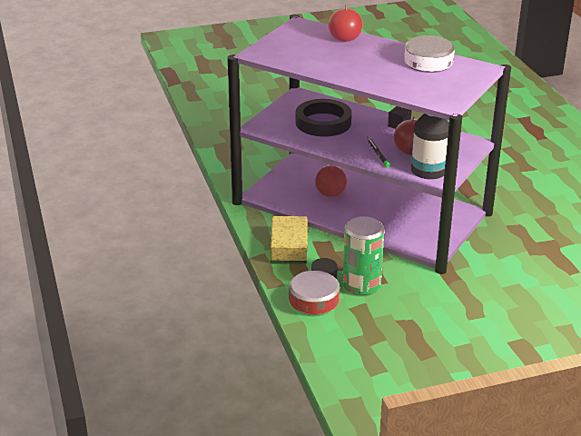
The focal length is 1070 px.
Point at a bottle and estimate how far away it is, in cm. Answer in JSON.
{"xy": [429, 147], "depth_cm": 178.9}
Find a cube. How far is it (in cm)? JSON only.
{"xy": [398, 116], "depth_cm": 195.2}
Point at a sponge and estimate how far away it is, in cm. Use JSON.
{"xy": [289, 240], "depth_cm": 188.1}
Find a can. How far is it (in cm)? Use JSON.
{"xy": [428, 54], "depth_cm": 181.3}
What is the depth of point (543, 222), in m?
2.00
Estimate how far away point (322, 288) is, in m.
1.77
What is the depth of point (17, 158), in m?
1.53
